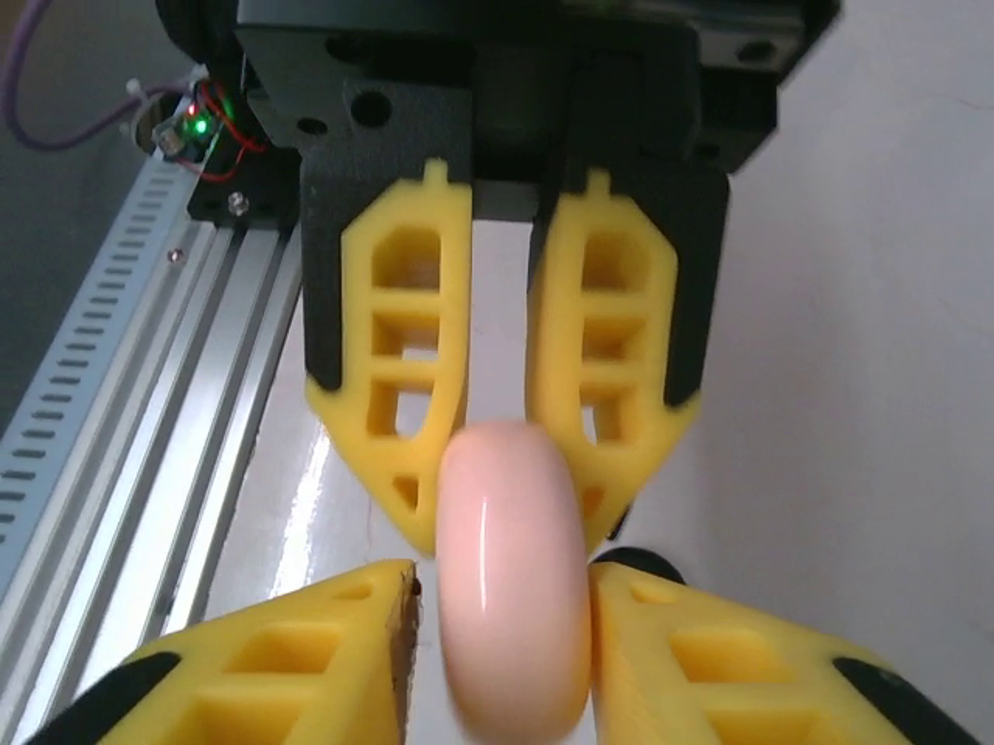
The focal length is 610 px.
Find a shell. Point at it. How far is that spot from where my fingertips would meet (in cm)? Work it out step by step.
Where the fingertips would meet: pixel (502, 591), depth ≈ 9.4 cm
Shell: pixel (513, 528), depth ≈ 7.7 cm
Forward = object depth - fingertip depth = 7.7 - 9.4 = -1.7 cm
Right of the fingertips ≈ 0.1 cm
Down from the fingertips ≈ -1.4 cm
Distance = sqrt(forward^2 + right^2 + down^2) = sqrt((-1.7)^2 + 0.1^2 + (-1.4)^2) = 2.2 cm
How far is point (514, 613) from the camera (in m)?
0.072
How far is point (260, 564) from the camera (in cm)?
28.5
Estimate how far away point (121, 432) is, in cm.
32.1
